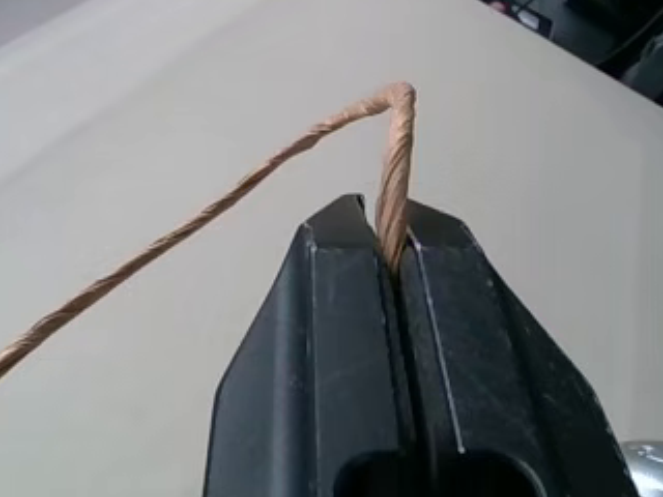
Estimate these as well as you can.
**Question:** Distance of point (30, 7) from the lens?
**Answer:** About 39.5 cm

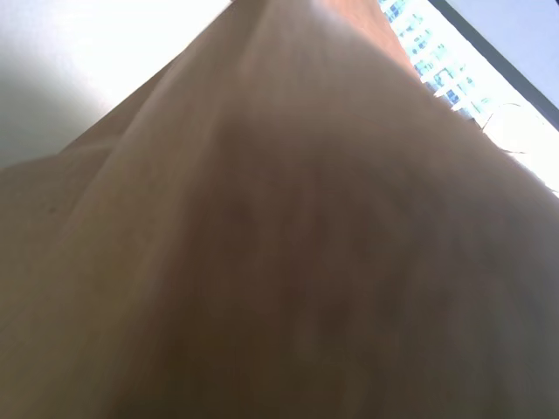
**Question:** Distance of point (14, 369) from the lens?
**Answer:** About 10.8 cm

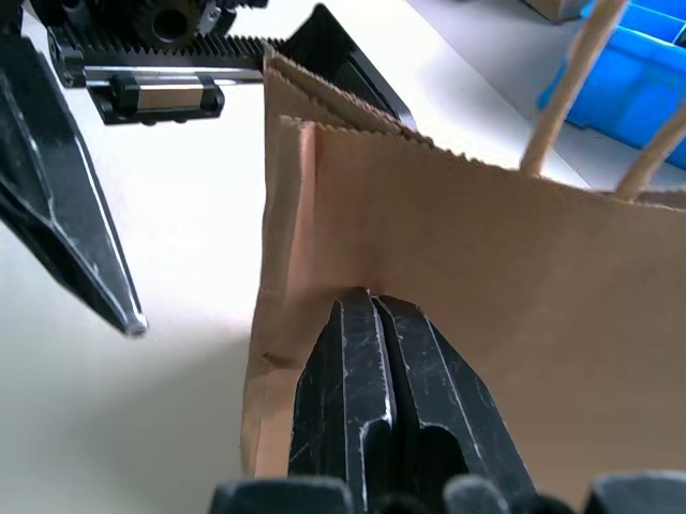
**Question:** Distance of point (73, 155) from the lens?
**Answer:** About 8.6 cm

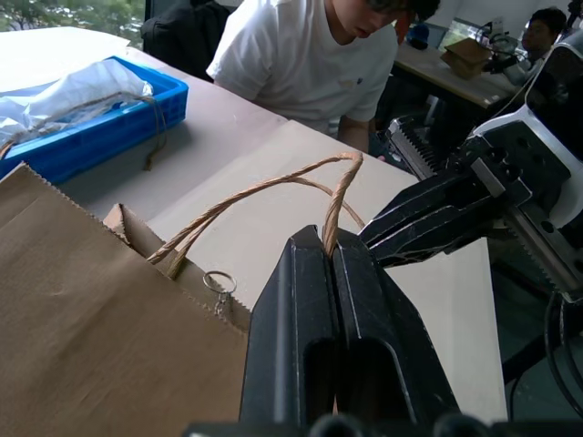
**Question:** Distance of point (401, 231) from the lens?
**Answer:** About 13.8 cm

